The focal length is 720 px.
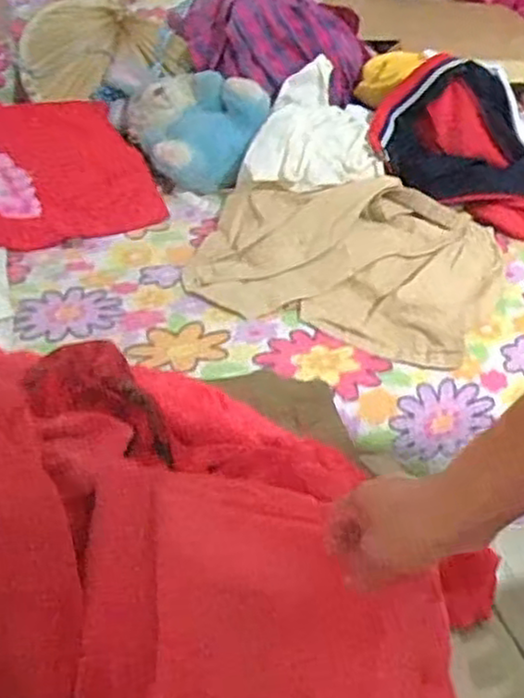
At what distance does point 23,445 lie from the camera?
0.474 m

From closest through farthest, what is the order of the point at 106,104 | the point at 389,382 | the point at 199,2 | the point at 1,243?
1. the point at 389,382
2. the point at 1,243
3. the point at 106,104
4. the point at 199,2

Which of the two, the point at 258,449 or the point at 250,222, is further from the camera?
the point at 250,222

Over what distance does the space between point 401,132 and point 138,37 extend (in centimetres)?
50.3

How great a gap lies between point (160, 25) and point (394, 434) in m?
0.862

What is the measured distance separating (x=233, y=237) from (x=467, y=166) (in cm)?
37.8

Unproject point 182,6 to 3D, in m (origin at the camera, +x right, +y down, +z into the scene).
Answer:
(-0.145, -0.627, 1.287)

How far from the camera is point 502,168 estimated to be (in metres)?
1.069

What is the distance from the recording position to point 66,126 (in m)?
1.113

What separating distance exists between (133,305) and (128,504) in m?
0.386

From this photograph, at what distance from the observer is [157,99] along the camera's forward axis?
1099 mm

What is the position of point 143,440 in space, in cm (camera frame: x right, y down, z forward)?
(-9.5, 7.3, 58.2)

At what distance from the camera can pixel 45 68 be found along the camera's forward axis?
1.151 meters

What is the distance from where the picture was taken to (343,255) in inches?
36.11

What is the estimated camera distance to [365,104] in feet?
3.725

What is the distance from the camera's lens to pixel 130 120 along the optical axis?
113.2cm

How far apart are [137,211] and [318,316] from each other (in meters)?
0.320

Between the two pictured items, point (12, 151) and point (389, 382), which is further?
point (12, 151)

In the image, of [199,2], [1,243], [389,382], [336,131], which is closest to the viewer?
[389,382]

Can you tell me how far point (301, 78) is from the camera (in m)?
1.071

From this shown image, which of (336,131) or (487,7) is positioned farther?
(487,7)

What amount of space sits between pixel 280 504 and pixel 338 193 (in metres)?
0.508

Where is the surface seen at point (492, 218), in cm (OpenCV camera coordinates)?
(33.5, -19.0, 104.5)
